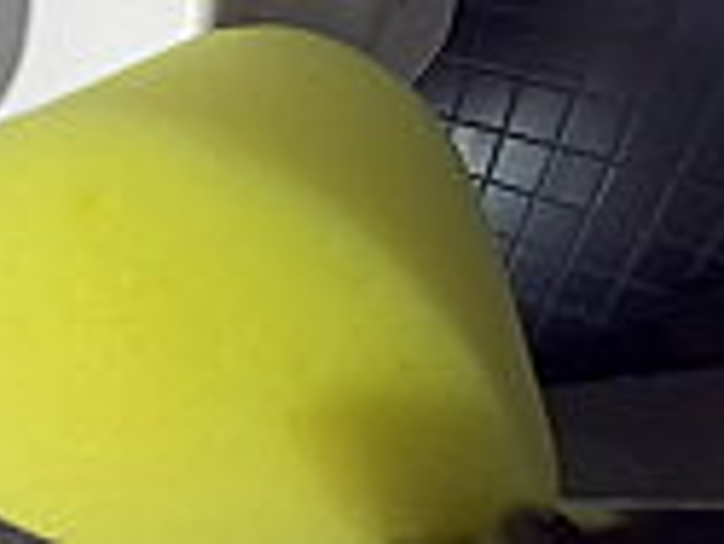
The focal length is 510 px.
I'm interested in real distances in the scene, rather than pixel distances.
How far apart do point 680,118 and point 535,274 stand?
0.196 meters

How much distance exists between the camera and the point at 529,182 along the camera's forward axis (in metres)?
0.516

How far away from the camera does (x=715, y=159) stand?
17.58 inches

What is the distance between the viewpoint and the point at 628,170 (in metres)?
0.478

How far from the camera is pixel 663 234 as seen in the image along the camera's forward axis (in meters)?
0.485

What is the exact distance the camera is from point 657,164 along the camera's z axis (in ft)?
1.533

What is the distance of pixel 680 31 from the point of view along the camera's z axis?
1.407 feet

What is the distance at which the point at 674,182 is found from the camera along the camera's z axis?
0.466 metres

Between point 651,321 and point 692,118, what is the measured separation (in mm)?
202

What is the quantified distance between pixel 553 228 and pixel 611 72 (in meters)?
0.154

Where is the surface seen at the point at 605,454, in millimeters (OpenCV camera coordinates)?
(190, 142, 391)

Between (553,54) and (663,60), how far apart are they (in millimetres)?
92

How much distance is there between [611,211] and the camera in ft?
1.628

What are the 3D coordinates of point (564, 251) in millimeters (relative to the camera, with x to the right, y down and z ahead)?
(211, -21, 527)
